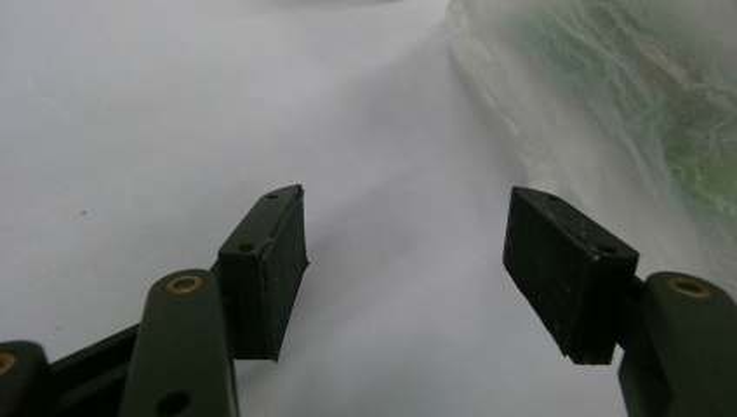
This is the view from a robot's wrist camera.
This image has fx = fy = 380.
Depth estimate for pixel (374, 390), please. In meters, please. Leave out the unit.
0.120
Work out how far pixel (292, 268) is from pixel (374, 390). In meters, please. Leave out the unit.
0.056
How far does the camera sit from pixel (162, 233) (meters)? Leave out the unit.
0.121
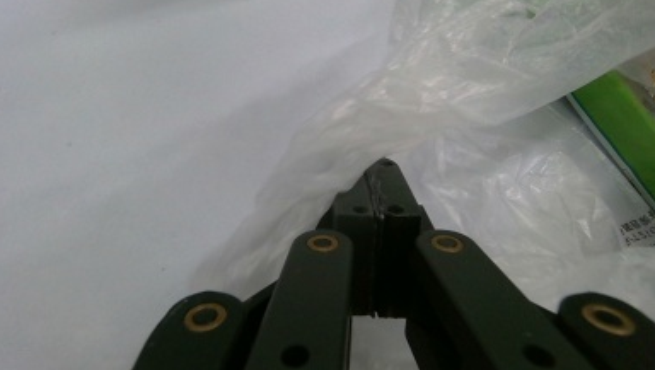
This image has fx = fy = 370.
Depth estimate for pixel (186, 109), please. In meters, please. Leave out the unit.
0.110
Work out how far pixel (166, 352) is from pixel (186, 109). In meters, please. Leave out the unit.
0.077
How far does the camera sit from pixel (463, 137) (meters)? Leave out the unit.
0.121
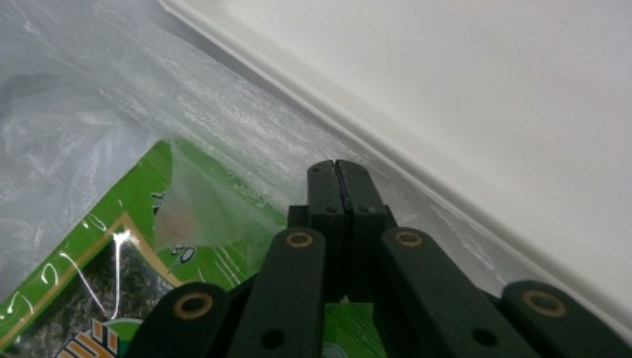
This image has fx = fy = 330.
Depth estimate for pixel (324, 18), please. In meters, please. Leave out the unit.
0.153
Work out how far pixel (292, 199) is from pixel (482, 196). In meters, please. Leave out the unit.
0.063
How far does the camera sit from pixel (26, 282) (meters)? Leave out the unit.
0.104
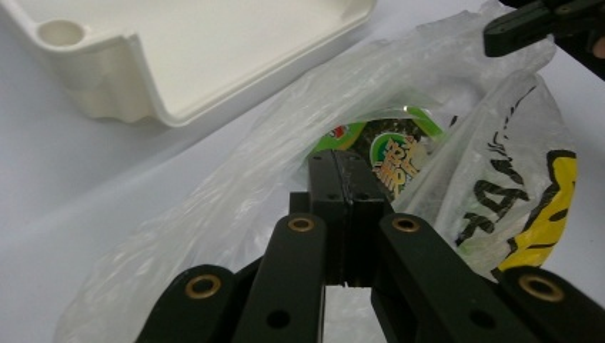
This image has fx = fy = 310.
Depth estimate for pixel (286, 90), please. In meters, please. Leave out the unit.
0.244
Work out how far pixel (37, 230) is from pixel (23, 189). In meters, please. Leave out the unit.
0.026
How far does the camera sit from pixel (186, 213) (meters)? Leave out the unit.
0.185
